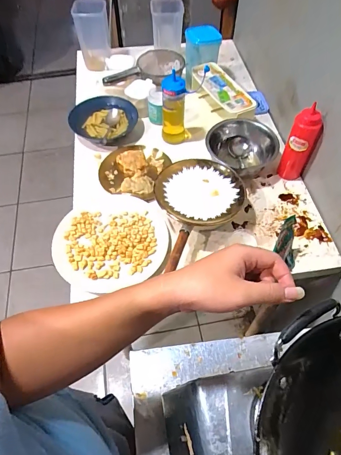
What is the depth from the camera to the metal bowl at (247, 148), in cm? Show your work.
Edge pixels: (206, 146), (279, 146)
Physical size parallel to the image plane ~ 19.7 cm
Size in pixels = 279 - 206 = 73 px
Focal length ~ 320 px
Distance = focal length * physical size / size in pixels = 320 * 19.7 / 73 = 86.4 cm
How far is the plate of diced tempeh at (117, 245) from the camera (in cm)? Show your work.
Edge pixels: (51, 245), (169, 245)
Physical size parallel to the image plane ~ 26.8 cm
Size in pixels = 169 - 51 = 118 px
Distance = focal length * physical size / size in pixels = 320 * 26.8 / 118 = 72.7 cm
